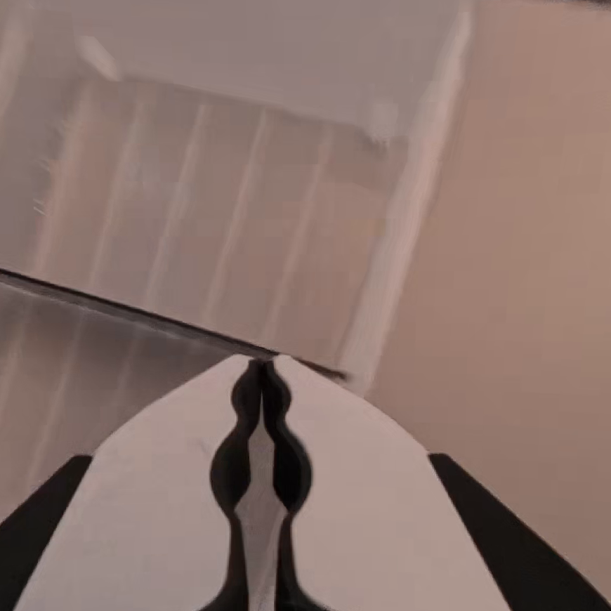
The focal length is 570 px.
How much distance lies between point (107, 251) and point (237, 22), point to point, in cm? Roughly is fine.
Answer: 13 cm
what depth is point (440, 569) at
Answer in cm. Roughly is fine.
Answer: 7 cm
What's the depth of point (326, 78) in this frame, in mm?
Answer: 286 mm
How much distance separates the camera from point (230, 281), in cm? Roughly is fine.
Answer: 31 cm
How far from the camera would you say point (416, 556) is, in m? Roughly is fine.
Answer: 0.07 m
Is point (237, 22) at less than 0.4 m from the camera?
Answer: Yep
